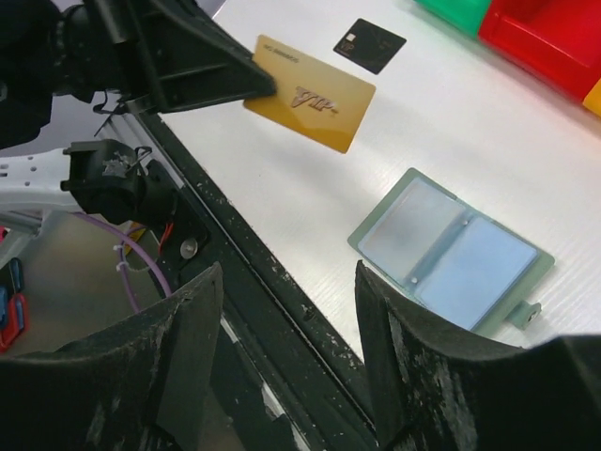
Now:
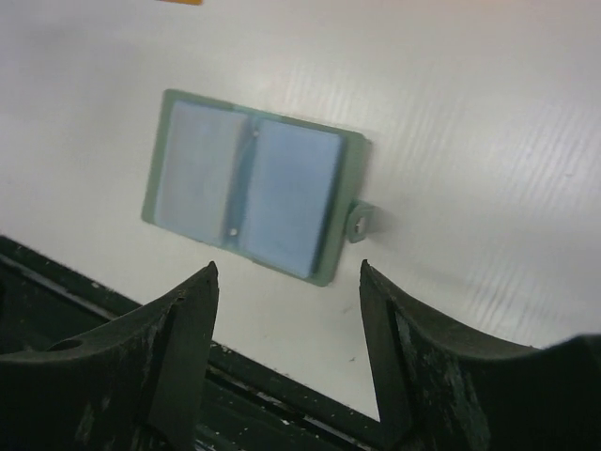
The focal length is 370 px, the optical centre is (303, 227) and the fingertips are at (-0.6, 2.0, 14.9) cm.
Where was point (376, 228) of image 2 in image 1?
[531, 328]
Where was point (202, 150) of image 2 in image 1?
[420, 216]
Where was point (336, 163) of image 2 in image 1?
[523, 270]
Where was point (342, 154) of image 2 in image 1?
[531, 265]
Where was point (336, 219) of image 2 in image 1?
[503, 308]
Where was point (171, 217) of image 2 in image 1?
[371, 250]
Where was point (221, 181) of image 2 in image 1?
[424, 242]
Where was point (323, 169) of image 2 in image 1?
[511, 269]
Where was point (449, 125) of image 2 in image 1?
out of view
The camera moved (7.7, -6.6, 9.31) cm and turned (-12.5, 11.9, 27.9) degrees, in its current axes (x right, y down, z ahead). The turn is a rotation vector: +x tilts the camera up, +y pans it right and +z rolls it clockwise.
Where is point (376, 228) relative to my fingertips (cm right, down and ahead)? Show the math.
In image 1: (531, 328)
Lens distortion: small
With the camera's turn undone = (531, 328) rotated by (12.5, -11.9, -27.9) degrees = (437, 154)
Shift in y = 154 − 228 = -74 px
Pixels from centre = 154 − 227 = -73 px
Depth = (focal length × move down − pixels from centre × move ahead) / shift = (370 × (-6.6) − (-73) × 9.31) / (-74) = (-2442 − (-679.63)) / (-74) = -1762.37 / (-74) = 23.8 cm
Right of the camera = (x − centre x) × depth / focal length = (376 − 303) × 23.8 / 370 = 4.7 cm
Down from the camera = (y − centre y) × depth / focal length = (228 − 227) × 23.8 / 370 = 0.1 cm
Offset = (right, down, depth) − fingertips = (4.7, 0.1, 23.8) − (-0.6, 2.0, 14.9) = (5.3, -1.9, 8.9) cm
If I closed now, would that point be between the fingertips? no
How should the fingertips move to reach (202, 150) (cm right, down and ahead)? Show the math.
In image 1: (420, 216)
Lens distortion: small
With the camera's turn undone = (420, 216) rotated by (12.5, -11.9, -27.9) degrees = (307, 102)
Shift in x = 307 − 202 = 105 px
Pixels from centre = 307 − 303 = 4 px
Depth = (focal length × move right − pixels from centre × move ahead) / shift = (370 × 7.7 − 4 × 9.31) / 105 = (2849 − 37.24) / 105 = 2811.76 / 105 = 26.8 cm
Right of the camera = (x − centre x) × depth / focal length = (202 − 303) × 26.8 / 370 = -7.3 cm
Down from the camera = (y − centre y) × depth / focal length = (150 − 227) × 26.8 / 370 = -5.6 cm
Offset = (right, down, depth) − fingertips = (-7.3, -5.6, 26.8) − (-0.6, 2.0, 14.9) = (-6.7, -7.6, 11.9) cm
If I closed now, would that point be between the fingertips? no
